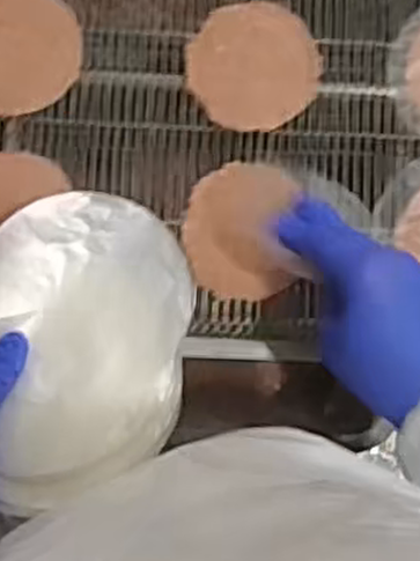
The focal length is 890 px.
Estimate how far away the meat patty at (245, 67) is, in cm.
60.0
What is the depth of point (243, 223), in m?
0.581
